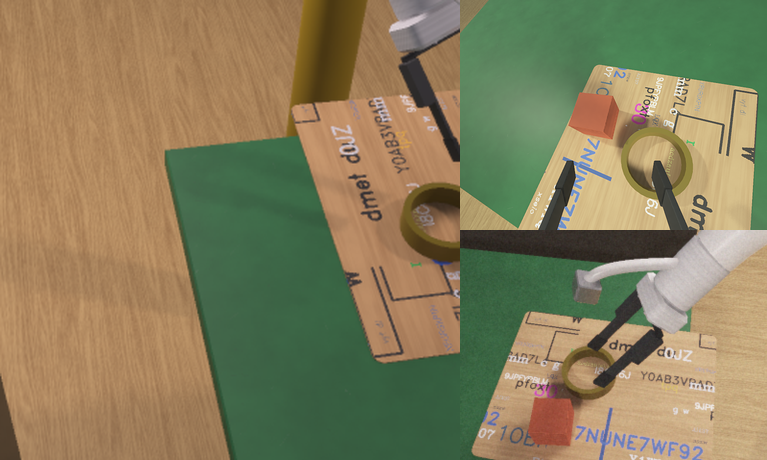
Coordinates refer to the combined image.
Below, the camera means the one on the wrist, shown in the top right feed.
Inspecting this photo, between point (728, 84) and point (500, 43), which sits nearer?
point (728, 84)

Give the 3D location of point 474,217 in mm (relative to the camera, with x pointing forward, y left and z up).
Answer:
(1090, 1122, -833)

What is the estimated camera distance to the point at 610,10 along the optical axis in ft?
1.148

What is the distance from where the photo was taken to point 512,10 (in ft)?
1.512

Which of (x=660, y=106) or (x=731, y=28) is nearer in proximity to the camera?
(x=660, y=106)

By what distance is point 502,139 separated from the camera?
27.7cm

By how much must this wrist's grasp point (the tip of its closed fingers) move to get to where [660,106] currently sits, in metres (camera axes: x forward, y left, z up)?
(0.114, -0.081, 0.061)

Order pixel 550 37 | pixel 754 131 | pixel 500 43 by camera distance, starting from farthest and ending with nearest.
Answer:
pixel 500 43, pixel 550 37, pixel 754 131

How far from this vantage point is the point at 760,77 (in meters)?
0.213

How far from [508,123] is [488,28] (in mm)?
406

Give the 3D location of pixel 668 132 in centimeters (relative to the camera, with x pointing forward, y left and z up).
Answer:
(18.8, -7.7, -2.5)

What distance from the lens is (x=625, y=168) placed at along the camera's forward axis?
184 millimetres

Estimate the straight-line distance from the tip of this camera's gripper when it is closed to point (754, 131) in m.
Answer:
0.211

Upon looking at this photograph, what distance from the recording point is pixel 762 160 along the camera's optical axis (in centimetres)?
17.6

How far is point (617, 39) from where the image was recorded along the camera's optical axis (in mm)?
308

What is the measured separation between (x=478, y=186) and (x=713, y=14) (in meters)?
0.569

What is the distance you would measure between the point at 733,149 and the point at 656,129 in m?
0.107

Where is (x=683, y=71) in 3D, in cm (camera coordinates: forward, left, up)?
(24.5, -12.7, 8.0)

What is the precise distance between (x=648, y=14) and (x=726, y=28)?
6.32 inches

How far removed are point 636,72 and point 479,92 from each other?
39.9cm

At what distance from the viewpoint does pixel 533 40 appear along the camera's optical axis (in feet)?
1.233

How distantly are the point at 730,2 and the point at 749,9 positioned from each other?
37 mm

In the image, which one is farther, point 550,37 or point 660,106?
point 550,37

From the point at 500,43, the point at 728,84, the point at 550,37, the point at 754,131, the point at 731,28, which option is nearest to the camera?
the point at 754,131

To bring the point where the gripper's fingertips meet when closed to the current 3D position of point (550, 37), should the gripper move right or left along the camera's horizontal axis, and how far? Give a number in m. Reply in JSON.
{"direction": "left", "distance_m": 0.168}

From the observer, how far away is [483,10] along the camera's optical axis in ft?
1.665
